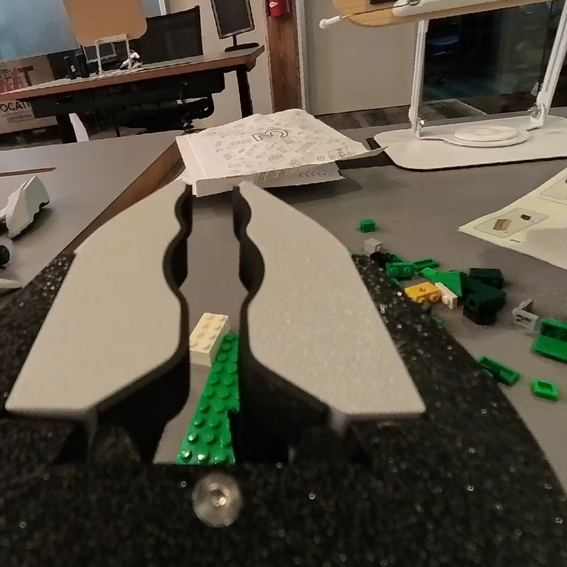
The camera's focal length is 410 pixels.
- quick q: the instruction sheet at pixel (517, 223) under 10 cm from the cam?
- no
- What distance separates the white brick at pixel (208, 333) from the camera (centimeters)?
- 23.5 cm
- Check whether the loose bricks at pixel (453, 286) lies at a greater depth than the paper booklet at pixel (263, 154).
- no
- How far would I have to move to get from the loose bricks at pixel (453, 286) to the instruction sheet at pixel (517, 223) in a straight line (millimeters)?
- 116 mm
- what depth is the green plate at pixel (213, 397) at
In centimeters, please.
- 20.8 cm
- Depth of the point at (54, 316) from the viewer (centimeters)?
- 7.4 cm
